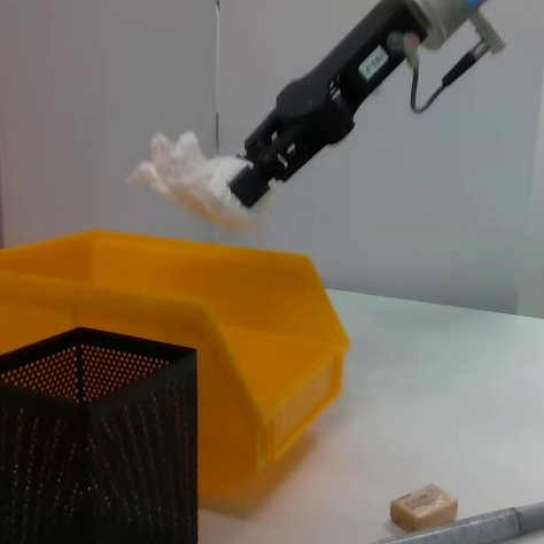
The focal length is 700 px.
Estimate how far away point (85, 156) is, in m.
0.860
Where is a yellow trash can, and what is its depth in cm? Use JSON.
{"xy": [258, 319], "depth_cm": 49.8}
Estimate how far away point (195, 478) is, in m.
0.336
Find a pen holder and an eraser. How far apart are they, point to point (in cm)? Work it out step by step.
Pen holder: pixel (98, 405), depth: about 26.7 cm
Eraser: pixel (427, 508), depth: about 38.0 cm
Difference across the image: about 15.6 cm
Depth difference = 38.0 - 26.7 = 11.3 cm
Total distance = sqrt(difference across the image^2 + depth difference^2) = sqrt(15.6^2 + 11.3^2) = 19.3 cm
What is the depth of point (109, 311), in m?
0.384
